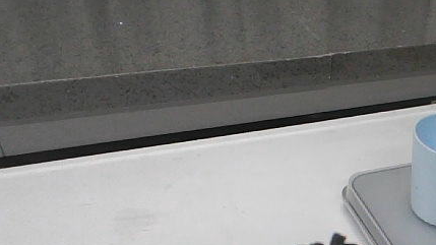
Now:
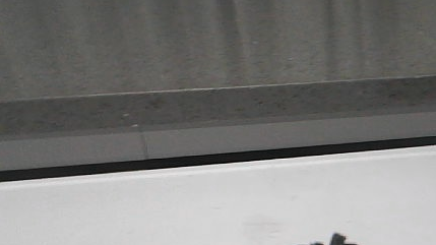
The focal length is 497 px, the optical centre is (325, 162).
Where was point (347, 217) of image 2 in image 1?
[223, 202]
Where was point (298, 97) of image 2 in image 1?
[167, 83]
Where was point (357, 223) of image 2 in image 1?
[232, 207]
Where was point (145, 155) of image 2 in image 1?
[2, 152]
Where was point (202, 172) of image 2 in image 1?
[70, 165]
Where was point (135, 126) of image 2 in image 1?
out of view
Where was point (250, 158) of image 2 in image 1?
[123, 146]
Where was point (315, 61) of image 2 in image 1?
[185, 44]
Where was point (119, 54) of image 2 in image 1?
out of view
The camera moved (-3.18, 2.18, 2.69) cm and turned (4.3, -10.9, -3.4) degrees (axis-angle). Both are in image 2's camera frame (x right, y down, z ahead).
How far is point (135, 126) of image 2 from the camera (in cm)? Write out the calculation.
In image 1: out of view, so can't triangulate
Depth ~ 54.3 cm
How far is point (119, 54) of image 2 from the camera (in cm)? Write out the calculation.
In image 1: out of view, so can't triangulate
Depth ~ 63.3 cm
